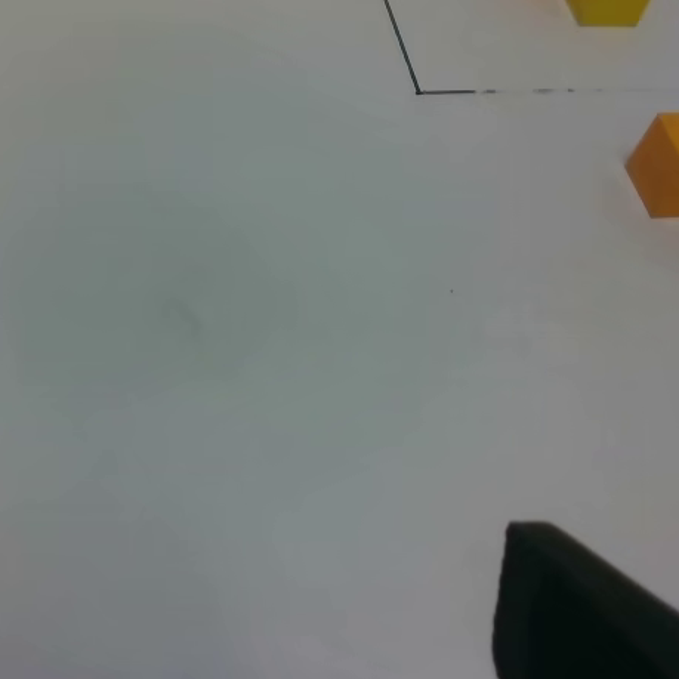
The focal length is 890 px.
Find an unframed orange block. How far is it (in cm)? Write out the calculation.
Pixel: (660, 164)
Endpoints: (656, 117), (656, 218)
Apparent size = 218 - 117 = 101 px
Physical size ≈ 5.1 cm
Distance = focal length · physical size / apparent size = 890 · 5.1 / 101 = 44.9 cm
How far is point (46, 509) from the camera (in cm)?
35.2
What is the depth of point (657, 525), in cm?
37.0
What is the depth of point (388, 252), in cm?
44.3
